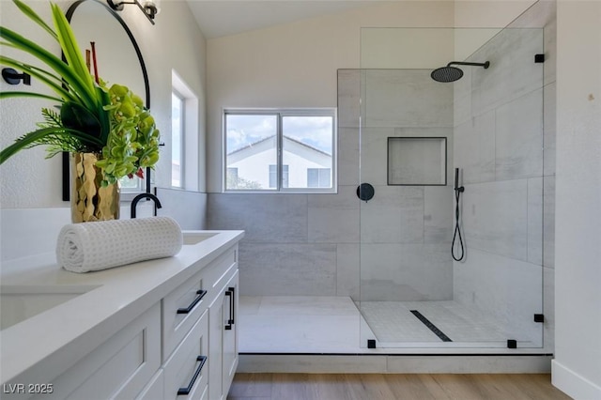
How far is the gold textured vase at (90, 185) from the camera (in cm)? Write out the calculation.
Opposite edges: (94, 153), (94, 221)
Actual size ≈ 19.3 cm
Apparent size = 221 - 153 = 68 px
Focal length ≈ 300 px
Depth = focal length · actual size / apparent size = 300 · 19.3 / 68 = 85.1 cm
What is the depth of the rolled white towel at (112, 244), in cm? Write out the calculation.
Opposite edges: (56, 251), (182, 236)
Actual size ≈ 31.1 cm
Apparent size = √((182 - 56)² + (251 - 236)²) = 127 px
Depth = focal length · actual size / apparent size = 300 · 31.1 / 127 = 73.5 cm
